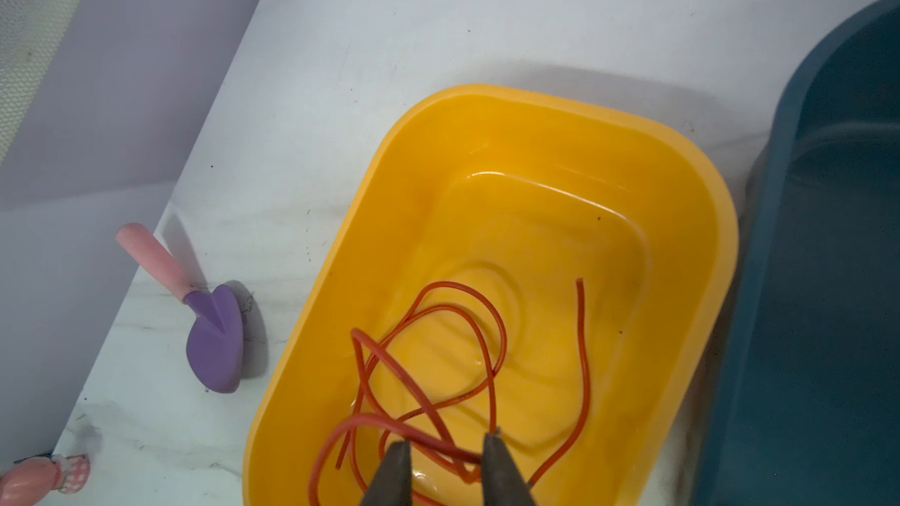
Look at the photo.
quick check: the yellow oval plastic tub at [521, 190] left or right of the tool tip

right

2.6 inches forward along the gripper axis — would that still leave it short of the yellow oval plastic tub?

Yes.

In the wrist camera, up or down from the end effector centerline, how far is the yellow oval plastic tub in inches? No need to be exact.

1 up

